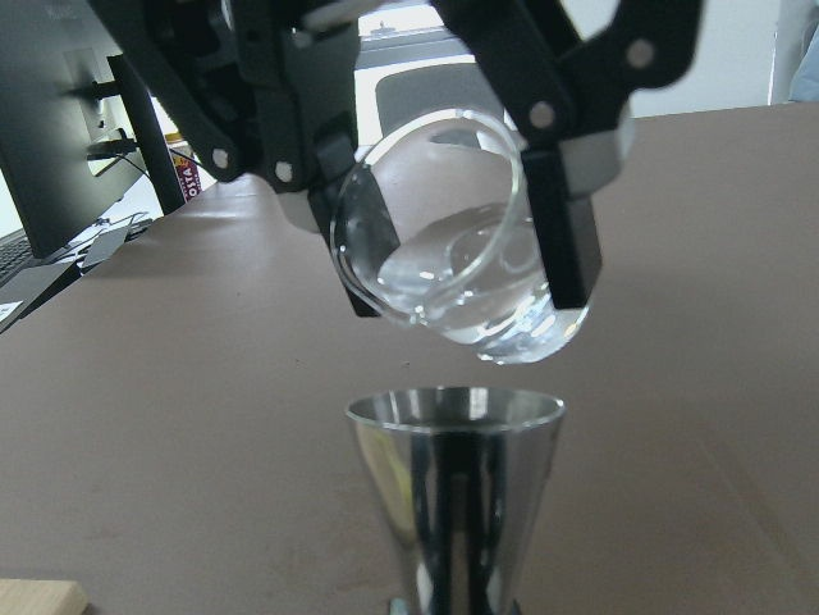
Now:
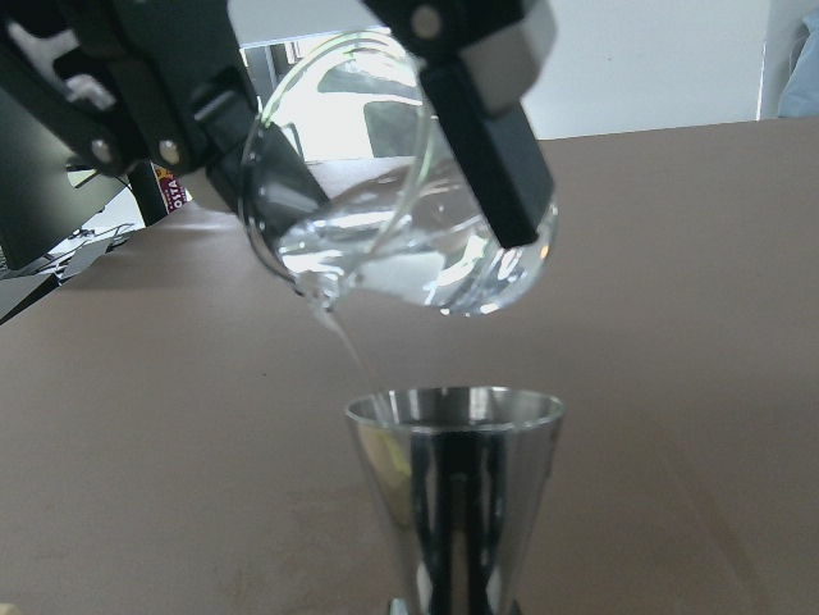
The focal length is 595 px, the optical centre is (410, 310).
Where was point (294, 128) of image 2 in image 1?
moved
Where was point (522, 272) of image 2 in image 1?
moved
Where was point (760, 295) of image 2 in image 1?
[786, 279]
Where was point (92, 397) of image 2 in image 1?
[128, 383]
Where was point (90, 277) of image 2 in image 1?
[113, 265]
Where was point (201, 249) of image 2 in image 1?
[223, 237]
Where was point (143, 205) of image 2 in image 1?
[162, 194]
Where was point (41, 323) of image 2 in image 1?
[70, 311]
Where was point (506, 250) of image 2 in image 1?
moved
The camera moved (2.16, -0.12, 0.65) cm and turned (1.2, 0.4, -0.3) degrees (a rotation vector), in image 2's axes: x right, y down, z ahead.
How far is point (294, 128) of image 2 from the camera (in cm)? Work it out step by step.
In image 1: it moved, so can't triangulate
Estimated depth ≈ 13.5 cm
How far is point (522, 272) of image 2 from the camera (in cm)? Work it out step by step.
In image 1: it moved, so can't triangulate
Estimated depth ≈ 14.8 cm
